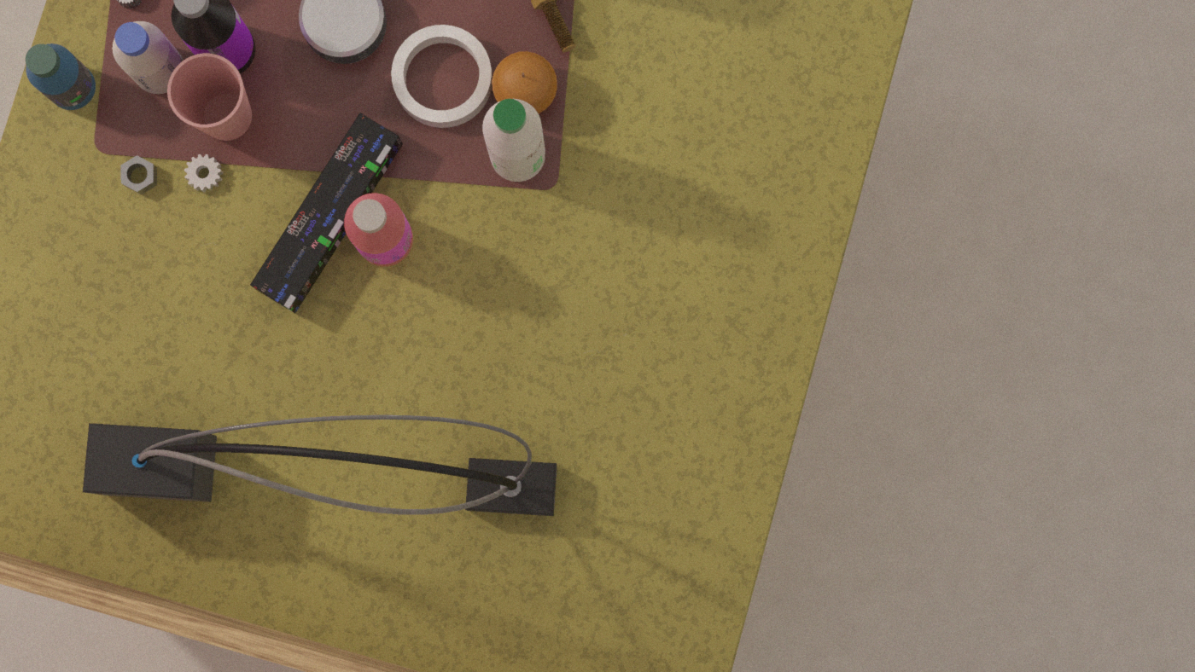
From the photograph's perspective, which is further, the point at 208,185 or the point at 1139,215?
the point at 1139,215

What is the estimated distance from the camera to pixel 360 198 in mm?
1821

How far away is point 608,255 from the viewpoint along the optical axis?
1.910 metres

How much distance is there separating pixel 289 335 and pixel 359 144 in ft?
0.665

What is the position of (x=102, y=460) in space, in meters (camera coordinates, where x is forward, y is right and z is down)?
(1.796, -0.465, 0.117)

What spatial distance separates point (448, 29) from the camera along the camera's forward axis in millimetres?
1911

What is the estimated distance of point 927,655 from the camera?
2.600 meters

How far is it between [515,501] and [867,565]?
2.963 ft

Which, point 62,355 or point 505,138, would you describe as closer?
point 505,138

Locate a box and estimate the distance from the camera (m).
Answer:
(326, 213), 1.876 m

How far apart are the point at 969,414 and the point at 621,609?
3.039ft

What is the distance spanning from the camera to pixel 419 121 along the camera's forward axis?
1923 mm

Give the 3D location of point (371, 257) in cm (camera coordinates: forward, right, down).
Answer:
(186.0, -22.0, -7.6)

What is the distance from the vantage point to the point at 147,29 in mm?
1839

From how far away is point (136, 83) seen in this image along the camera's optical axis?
190.3cm

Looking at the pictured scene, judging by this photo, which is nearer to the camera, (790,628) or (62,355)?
(62,355)

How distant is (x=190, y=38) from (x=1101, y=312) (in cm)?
140.1

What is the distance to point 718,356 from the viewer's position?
189.7cm
